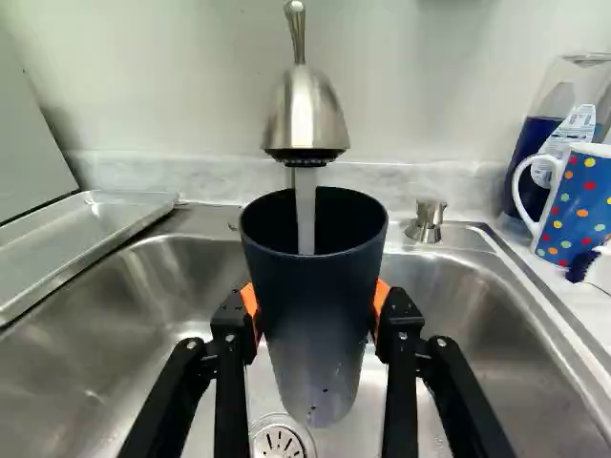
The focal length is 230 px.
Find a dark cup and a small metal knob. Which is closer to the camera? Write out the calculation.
Dark cup: pixel (315, 325), depth: about 10.7 cm
Small metal knob: pixel (427, 222), depth: about 34.3 cm
Compare the depths: 10.7 < 34.3
Answer: dark cup
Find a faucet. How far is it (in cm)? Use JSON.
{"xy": [305, 114], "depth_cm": 11.8}
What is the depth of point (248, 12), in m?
0.330
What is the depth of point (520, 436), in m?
0.196
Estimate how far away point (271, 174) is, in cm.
43.7
